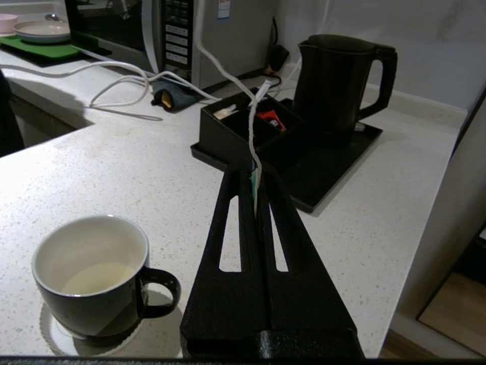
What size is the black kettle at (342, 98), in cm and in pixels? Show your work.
True size ~ 18.8 cm
Opposite edges: (338, 141), (349, 37)
Size in pixels = sqrt((349 - 338)**2 + (141 - 37)**2) = 105 px
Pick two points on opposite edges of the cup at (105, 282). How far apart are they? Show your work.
True size ~ 11.1 cm
Opposite edges: (71, 222), (133, 330)
Size in pixels = sqrt((133 - 71)**2 + (330 - 222)**2) = 125 px
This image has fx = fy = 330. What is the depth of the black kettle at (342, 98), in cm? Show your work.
Distance = focal length * true size / size in pixels = 330 * 18.8 / 105 = 59.1 cm
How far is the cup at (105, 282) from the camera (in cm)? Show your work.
Distance = focal length * true size / size in pixels = 330 * 11.1 / 125 = 29.3 cm
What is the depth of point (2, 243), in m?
0.387
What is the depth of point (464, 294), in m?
1.267
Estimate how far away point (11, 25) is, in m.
1.147
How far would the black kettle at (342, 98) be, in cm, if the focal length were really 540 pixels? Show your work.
Distance = focal length * true size / size in pixels = 540 * 18.8 / 105 = 96.7 cm
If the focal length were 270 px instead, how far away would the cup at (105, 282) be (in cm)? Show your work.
Distance = focal length * true size / size in pixels = 270 * 11.1 / 125 = 24.0 cm
